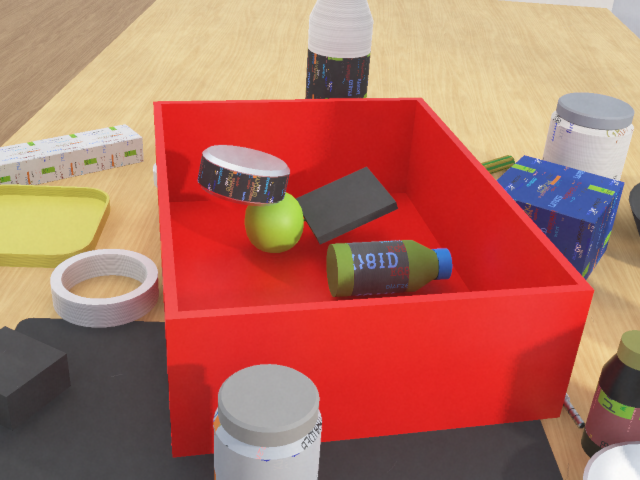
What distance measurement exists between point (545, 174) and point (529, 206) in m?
0.078

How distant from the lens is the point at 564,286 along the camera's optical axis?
0.565m

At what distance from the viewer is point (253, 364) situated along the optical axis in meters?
0.535

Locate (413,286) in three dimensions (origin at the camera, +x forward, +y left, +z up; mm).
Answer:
(738, -87, -43)

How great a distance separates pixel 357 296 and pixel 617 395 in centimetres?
26.7

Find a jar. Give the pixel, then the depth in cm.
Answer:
(267, 426), 44.2 cm

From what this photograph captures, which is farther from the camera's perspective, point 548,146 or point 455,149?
point 548,146

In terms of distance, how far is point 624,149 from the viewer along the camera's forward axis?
855 mm

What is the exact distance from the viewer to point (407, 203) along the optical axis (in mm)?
926

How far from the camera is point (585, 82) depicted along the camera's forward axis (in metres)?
1.387

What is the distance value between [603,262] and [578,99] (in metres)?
0.183

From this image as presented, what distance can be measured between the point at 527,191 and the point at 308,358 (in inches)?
13.90

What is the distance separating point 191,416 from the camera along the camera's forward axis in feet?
1.793

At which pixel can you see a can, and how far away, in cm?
(243, 175), 71.5 cm

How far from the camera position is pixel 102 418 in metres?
0.592

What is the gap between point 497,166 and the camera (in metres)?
1.017

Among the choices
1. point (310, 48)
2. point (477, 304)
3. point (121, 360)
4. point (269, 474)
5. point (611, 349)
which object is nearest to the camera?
point (269, 474)

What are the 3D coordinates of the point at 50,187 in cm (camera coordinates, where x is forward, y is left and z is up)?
(88.8, 30.3, 5.9)
